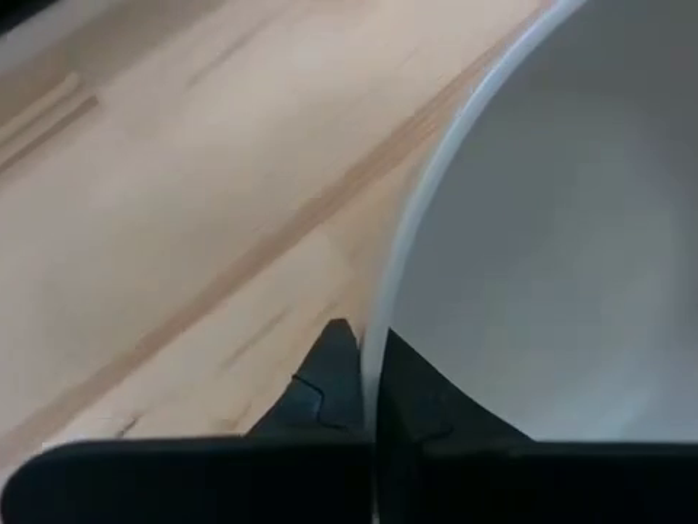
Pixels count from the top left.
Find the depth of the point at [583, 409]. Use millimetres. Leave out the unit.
148
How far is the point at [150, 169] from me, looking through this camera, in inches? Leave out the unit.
5.4
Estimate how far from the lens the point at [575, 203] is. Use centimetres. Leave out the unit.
13.8
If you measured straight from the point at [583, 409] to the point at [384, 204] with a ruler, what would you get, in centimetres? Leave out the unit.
9.0
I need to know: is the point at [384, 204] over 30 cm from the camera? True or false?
False
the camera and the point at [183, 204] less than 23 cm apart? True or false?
True
